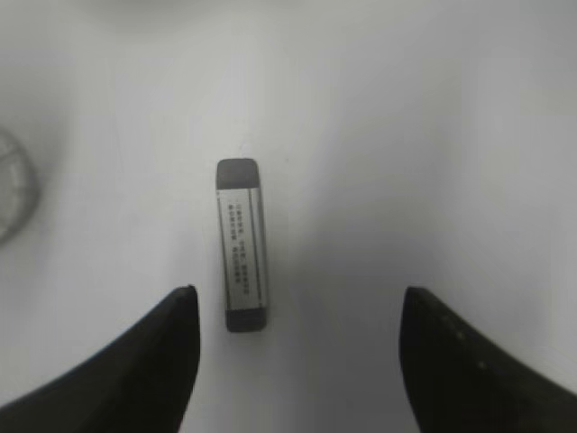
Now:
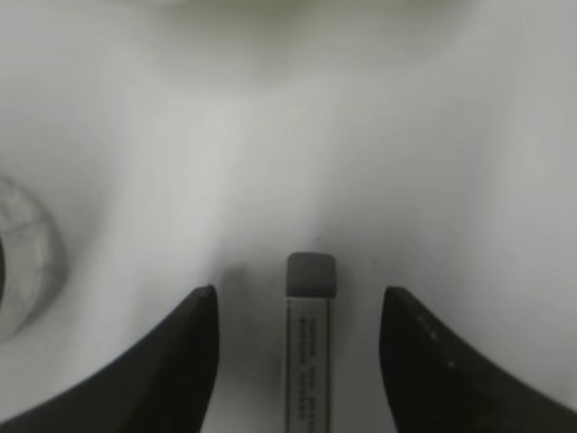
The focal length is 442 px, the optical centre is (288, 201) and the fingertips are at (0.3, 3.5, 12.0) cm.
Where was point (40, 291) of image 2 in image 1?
[17, 210]
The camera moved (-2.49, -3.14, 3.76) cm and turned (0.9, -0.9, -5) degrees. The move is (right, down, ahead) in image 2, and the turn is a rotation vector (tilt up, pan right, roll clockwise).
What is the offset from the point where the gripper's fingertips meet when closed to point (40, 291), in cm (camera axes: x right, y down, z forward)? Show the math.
Match in image 1: (17, 210)
Lens distortion: small
Corrected for the turn = (17, 210) rotated by (-0.9, 0.9, 5) degrees = (26, 194)
Parallax in y = 194 - 291 = -97 px
Pixels from centre = 194 - 201 = -7 px
Depth = (focal length * move down - pixels from centre * move ahead) / parallax = (442 * (-3.14) - (-7) * 3.76) / (-97) = (-1387.88 - (-26.32)) / (-97) = -1361.56 / (-97) = 14.0 cm
Right of the camera = (x - centre x) * depth / focal length = (40 - 288) * 14.0 / 442 = -7.9 cm
Down from the camera = (y - centre y) * depth / focal length = (291 - 201) * 14.0 / 442 = 2.9 cm
Offset = (right, down, depth) - fingertips = (-7.9, 2.9, 14.0) - (0.3, 3.5, 12.0) = (-8.2, -0.6, 2.0) cm
If I closed now, would that point be between the fingertips? no
